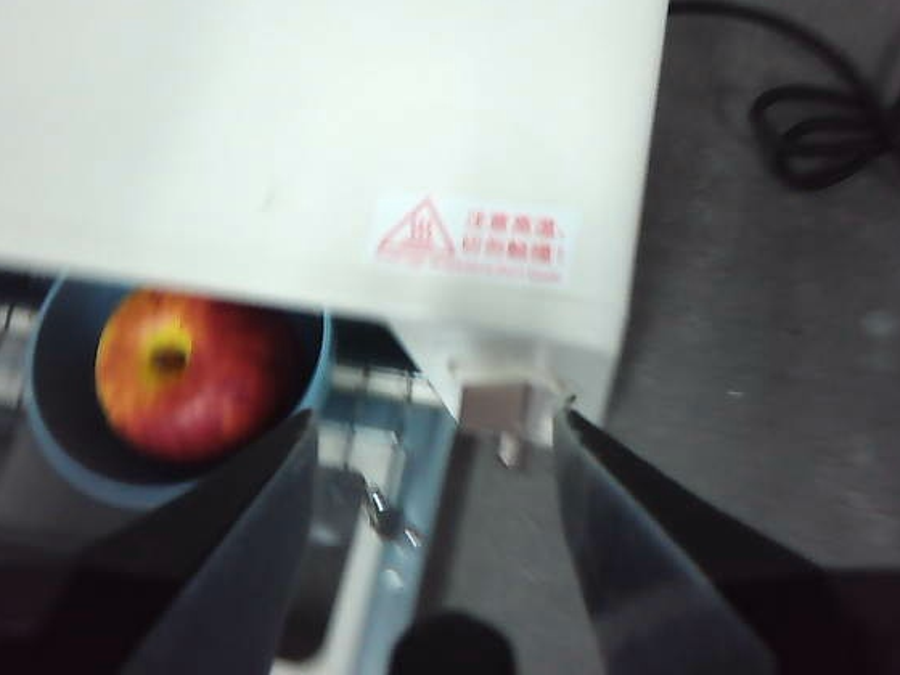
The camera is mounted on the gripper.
Query: In this image, which way should the gripper move vertically to get farther from the bowl @ column 76, row 450? Select up or down.
A. down
B. up
Result: B.
Query: Is the bowl @ column 76, row 450 to the left or right of the gripper in the image?
A. right
B. left
Result: B.
Query: Say the gripper slides left. Does it end up farther from the apple?
A. No
B. Yes
Result: A.
